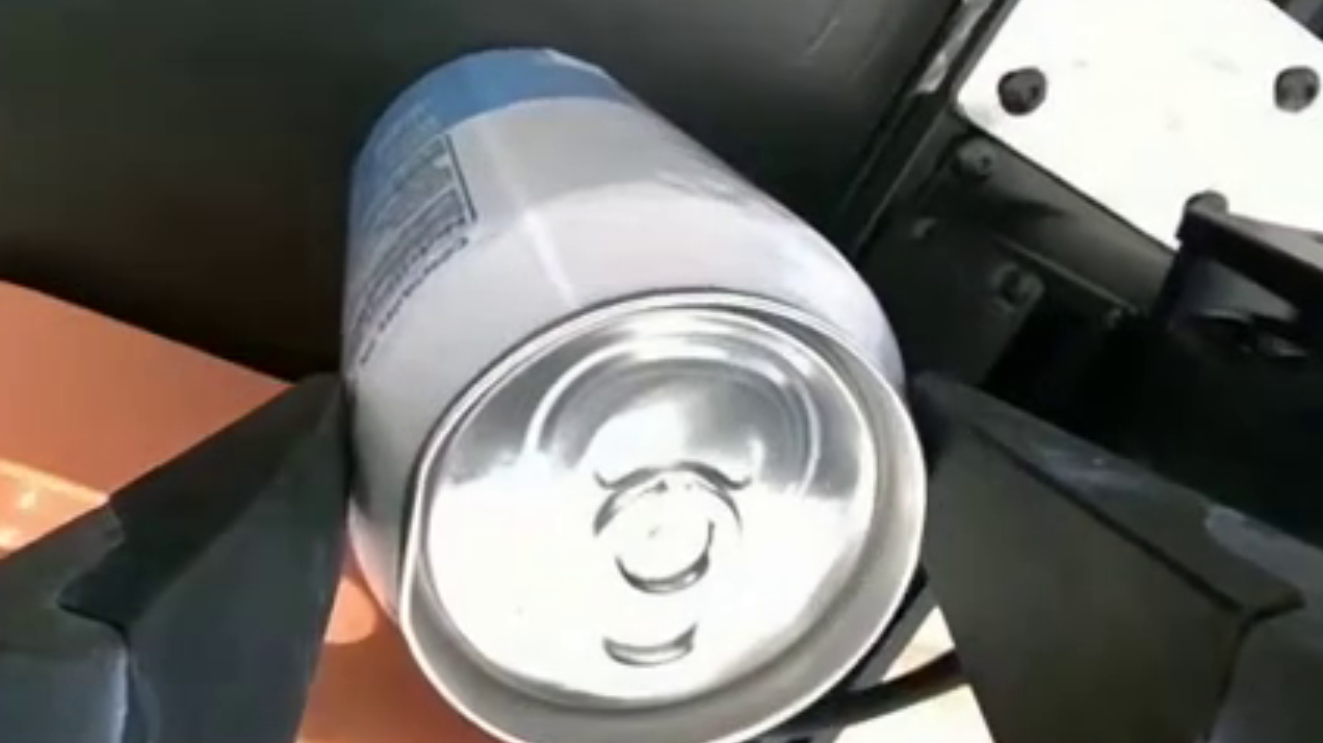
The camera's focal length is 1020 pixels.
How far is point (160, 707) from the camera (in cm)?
6.6
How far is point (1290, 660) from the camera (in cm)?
5.8
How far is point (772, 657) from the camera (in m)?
0.110
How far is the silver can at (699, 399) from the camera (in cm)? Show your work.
Real size ≈ 5.2 cm
Edge pixels: (353, 419), (899, 389)
Size in pixels = √((899 − 353)² + (419 − 389)²) = 547 px
Depth = focal length × real size ÷ size in pixels = 1020 × 5.2 ÷ 547 = 9.7 cm
